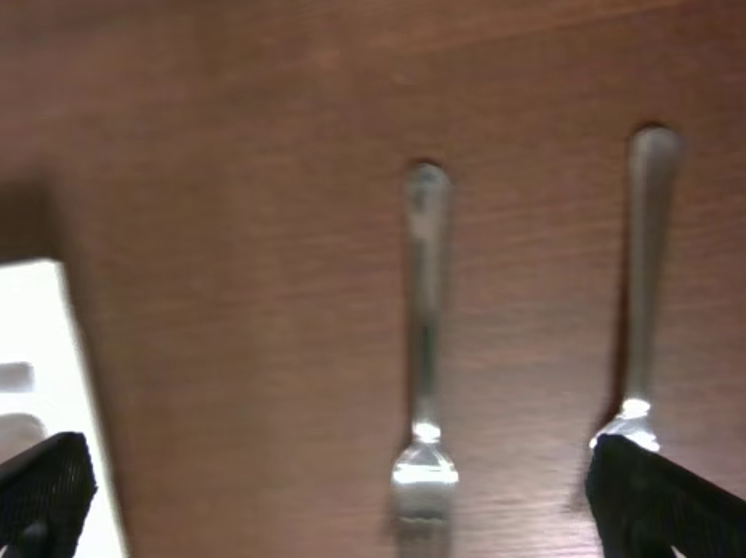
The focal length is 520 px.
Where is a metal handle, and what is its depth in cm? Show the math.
Pixel: (429, 189)
Edge pixels: (429, 165), (429, 442)
Size in pixels = 442 - 165 = 277 px
Physical size: about 12.5 cm
Distance = focal length * physical size / size in pixels = 520 * 12.5 / 277 = 23.5 cm
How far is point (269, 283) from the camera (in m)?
0.236
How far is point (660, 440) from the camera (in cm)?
22.9
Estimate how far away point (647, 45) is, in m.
0.214
